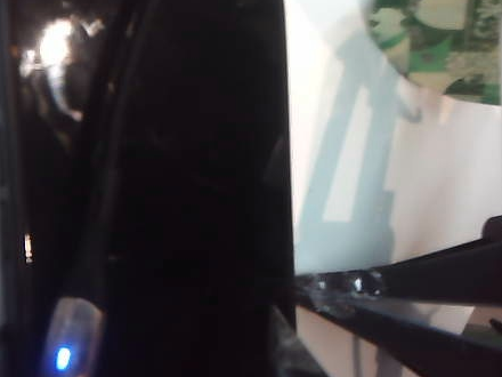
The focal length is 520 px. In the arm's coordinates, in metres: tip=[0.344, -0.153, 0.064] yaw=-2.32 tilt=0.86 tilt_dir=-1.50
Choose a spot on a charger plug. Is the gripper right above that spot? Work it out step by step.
Charger plug: at (70, 360)
Going straight down, the gripper lands at: (110, 325)
Offset right in the image ≈ -0.010 m
Offset up in the image ≈ -0.004 m
Image right, in the arm's axes = (cos(yaw), sin(yaw)) = (cos(-2.32), sin(-2.32)) = (-0.681, -0.732)
Image up, in the arm's axes = (-sin(yaw), cos(yaw)) = (0.732, -0.681)
Move = offset right · image right + offset up · image up = -0.010 · (-0.681, -0.732) + (-0.004) · (0.732, -0.681) = (0.004, 0.010) m
Goal = tip + move = (0.344, -0.153) + (0.004, 0.010) = (0.348, -0.143) m
Distance to move = √(0.004² + 0.010²) = 0.011 m
Lined up (within 0.02 m)? 0.011 < 0.02, so yes
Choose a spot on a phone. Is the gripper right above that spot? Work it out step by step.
Phone: at (193, 144)
Going straight down, the gripper lands at: (110, 325)
Offset right in the image ≈ 0.018 m
Offset up in the image ≈ 0.038 m
Image right, in the arm's axes = (cos(yaw), sin(yaw)) = (cos(-2.32), sin(-2.32)) = (-0.681, -0.732)
Image up, in the arm's axes = (-sin(yaw), cos(yaw)) = (0.732, -0.681)
Move = offset right · image right + offset up · image up = 0.018 · (-0.681, -0.732) + 0.038 · (0.732, -0.681) = (0.016, -0.039) m
Goal = tip + move = (0.344, -0.153) + (0.016, -0.039) = (0.360, -0.192) m
Distance to move = √(0.016² + (-0.039)²) = 0.042 m
Lined up (within 0.02 m)? 0.042 ≥ 0.02, so no
